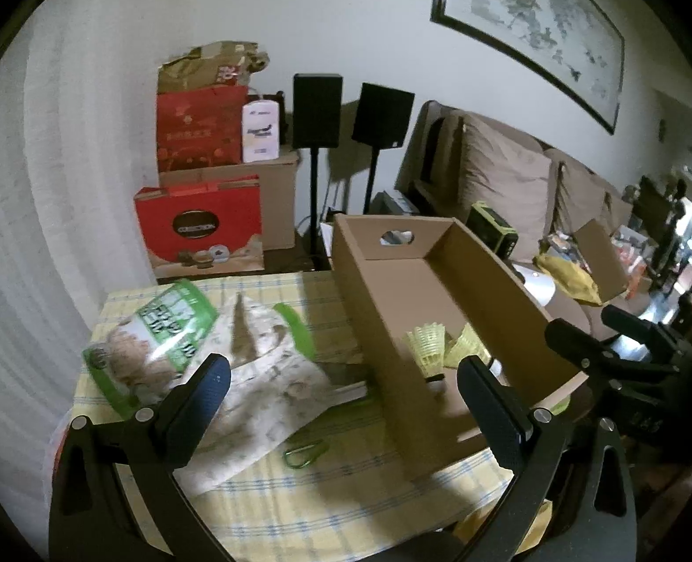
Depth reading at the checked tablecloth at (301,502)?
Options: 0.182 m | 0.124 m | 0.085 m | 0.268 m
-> 0.182 m
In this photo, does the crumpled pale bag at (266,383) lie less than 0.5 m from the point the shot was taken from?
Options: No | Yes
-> Yes
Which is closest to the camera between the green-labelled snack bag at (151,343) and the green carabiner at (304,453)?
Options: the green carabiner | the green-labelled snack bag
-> the green-labelled snack bag
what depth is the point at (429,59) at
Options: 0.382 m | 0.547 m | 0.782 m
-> 0.782 m
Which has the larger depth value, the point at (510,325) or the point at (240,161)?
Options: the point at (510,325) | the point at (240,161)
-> the point at (240,161)
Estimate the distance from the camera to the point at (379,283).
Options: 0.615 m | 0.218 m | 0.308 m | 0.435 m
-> 0.435 m
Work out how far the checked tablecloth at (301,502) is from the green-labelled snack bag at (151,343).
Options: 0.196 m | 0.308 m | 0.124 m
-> 0.196 m
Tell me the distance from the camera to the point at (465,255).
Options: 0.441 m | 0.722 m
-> 0.441 m
